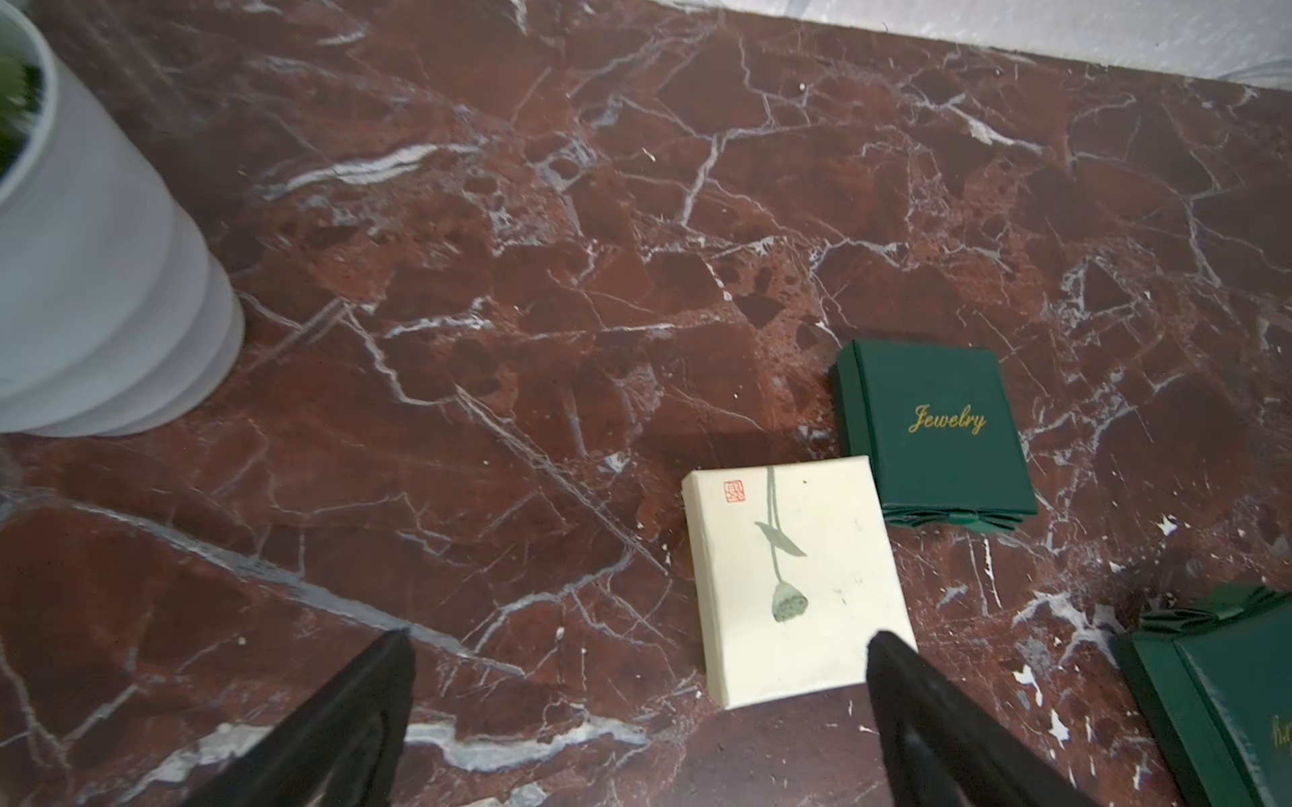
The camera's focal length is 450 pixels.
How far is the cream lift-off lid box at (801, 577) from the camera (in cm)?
20.1
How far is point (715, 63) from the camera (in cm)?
35.3
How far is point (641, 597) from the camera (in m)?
0.217
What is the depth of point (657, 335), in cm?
26.6
